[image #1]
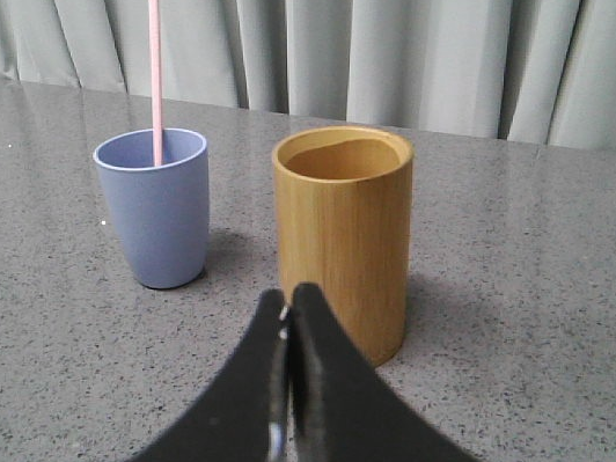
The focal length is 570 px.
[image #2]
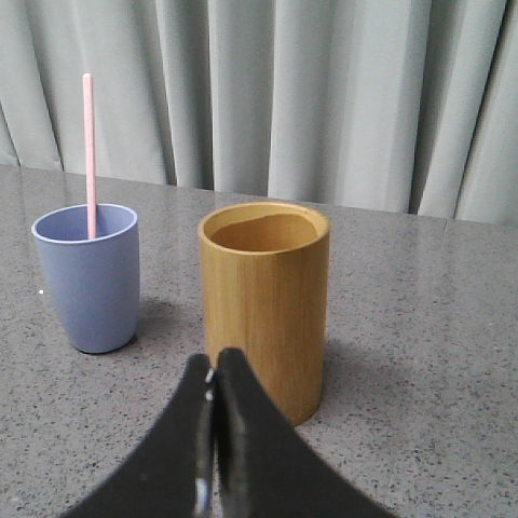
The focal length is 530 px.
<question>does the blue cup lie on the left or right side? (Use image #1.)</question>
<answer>left</answer>
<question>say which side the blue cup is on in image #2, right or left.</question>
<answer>left</answer>
